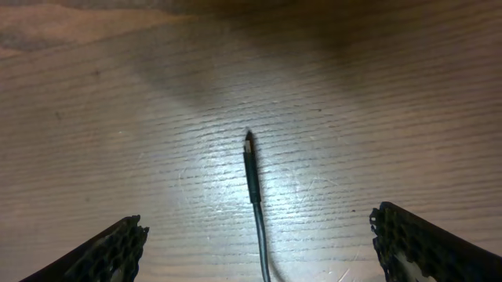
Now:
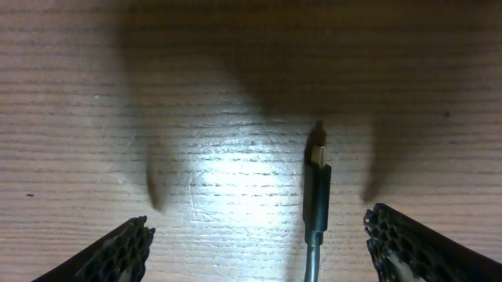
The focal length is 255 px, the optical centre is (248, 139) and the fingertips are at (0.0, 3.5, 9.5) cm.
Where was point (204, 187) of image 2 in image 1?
[197, 178]
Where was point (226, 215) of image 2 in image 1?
[219, 201]
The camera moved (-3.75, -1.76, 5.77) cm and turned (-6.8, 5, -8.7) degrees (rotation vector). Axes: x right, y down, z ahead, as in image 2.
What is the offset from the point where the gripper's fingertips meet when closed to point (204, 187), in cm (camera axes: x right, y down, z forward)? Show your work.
In image 1: (197, 178)
Lens distortion: small
With the camera's turn undone = (197, 178) rotated by (6.8, -5, 8.7) degrees = (171, 138)
Disparity in y = 138 - 187 = -49 px
Pixels from centre = 138 - 139 = -1 px
Depth = (focal length * move down - pixels from centre * move ahead) / disparity = (255 * (-1.76) - (-1) * 5.77) / (-49) = (-448.8 - (-5.77)) / (-49) = -443.03 / (-49) = 9.0 cm
Right of the camera = (x - centre x) * depth / focal length = (204 - 248) * 9.0 / 255 = -1.6 cm
Down from the camera = (y - centre y) * depth / focal length = (187 - 139) * 9.0 / 255 = 1.7 cm
From the fingertips = (right, down, depth) - fingertips = (-1.6, 1.7, 9.0) - (0.0, 3.5, 9.5) = (-1.6, -1.8, -0.5) cm
Between the fingers? no
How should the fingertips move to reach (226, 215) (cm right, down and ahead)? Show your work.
In image 1: (219, 201)
Lens distortion: small
With the camera's turn undone = (219, 201) rotated by (6.8, -5, 8.7) degrees = (190, 164)
Disparity in y = 164 - 215 = -51 px
Pixels from centre = 164 - 139 = 25 px
Depth = (focal length * move down - pixels from centre * move ahead) / disparity = (255 * (-1.76) - 25 * 5.77) / (-51) = (-448.8 - 144.25) / (-51) = -593.05 / (-51) = 11.6 cm
Right of the camera = (x - centre x) * depth / focal length = (226 - 248) * 11.6 / 255 = -1.0 cm
Down from the camera = (y - centre y) * depth / focal length = (215 - 139) * 11.6 / 255 = 3.5 cm
From the fingertips = (right, down, depth) - fingertips = (-1.0, 3.5, 11.6) - (0.0, 3.5, 9.5) = (-1.0, 0.0, 2.1) cm
Between the fingers? no
